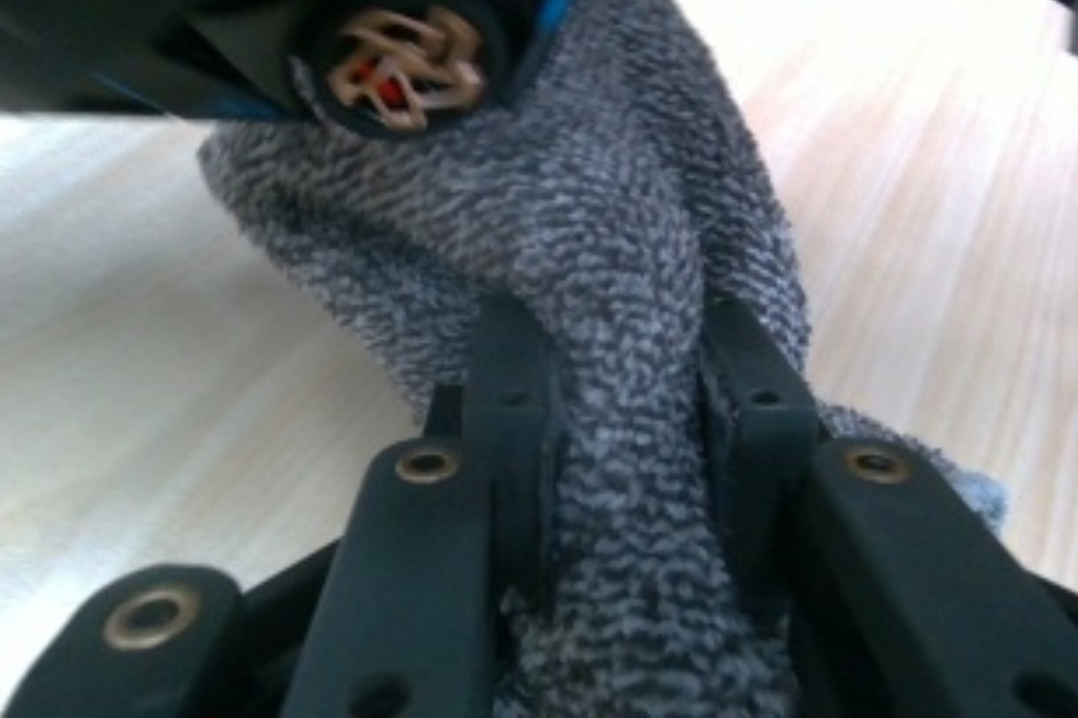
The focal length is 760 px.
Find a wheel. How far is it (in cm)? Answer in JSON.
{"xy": [407, 47], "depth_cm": 7.5}
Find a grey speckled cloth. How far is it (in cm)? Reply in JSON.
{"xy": [589, 201], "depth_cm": 9.0}
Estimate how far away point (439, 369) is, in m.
0.10
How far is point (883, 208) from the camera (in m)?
0.23
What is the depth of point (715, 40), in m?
0.25
